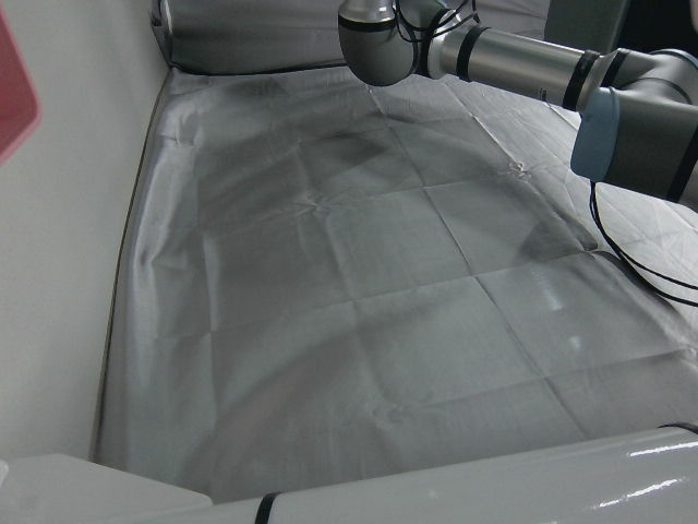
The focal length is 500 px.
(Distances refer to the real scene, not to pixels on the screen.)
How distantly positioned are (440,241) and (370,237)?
10.4 centimetres

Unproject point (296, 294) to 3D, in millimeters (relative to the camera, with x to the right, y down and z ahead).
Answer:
(-73, 43, 672)

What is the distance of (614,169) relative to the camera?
0.644 meters

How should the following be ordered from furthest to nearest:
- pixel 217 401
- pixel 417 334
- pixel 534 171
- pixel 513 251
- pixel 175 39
pixel 175 39 → pixel 534 171 → pixel 513 251 → pixel 417 334 → pixel 217 401

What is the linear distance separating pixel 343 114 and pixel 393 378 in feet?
2.082

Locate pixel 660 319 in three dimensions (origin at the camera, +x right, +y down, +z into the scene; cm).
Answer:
(39.9, 7.4, 64.7)

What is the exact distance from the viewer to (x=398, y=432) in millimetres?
532

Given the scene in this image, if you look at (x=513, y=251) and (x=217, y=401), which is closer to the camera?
(x=217, y=401)

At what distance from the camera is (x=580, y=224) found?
30.78 inches

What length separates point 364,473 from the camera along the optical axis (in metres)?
0.501

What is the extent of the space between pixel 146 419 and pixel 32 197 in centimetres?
25.1

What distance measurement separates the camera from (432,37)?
0.835 meters

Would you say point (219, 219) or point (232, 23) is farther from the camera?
point (232, 23)

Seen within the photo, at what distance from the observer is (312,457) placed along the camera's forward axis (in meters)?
0.513

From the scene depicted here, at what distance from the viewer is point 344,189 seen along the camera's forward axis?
0.842 meters

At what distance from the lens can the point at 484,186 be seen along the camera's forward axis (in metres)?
0.854

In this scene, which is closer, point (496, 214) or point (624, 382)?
point (624, 382)

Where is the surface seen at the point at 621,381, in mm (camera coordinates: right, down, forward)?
(311, 138, 579)

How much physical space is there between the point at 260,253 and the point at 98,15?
0.400m

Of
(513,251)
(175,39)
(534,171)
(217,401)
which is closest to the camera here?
(217,401)

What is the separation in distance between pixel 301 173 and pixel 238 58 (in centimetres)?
48.3

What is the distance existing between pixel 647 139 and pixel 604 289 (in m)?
0.201

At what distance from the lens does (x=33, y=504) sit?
1.071 feet
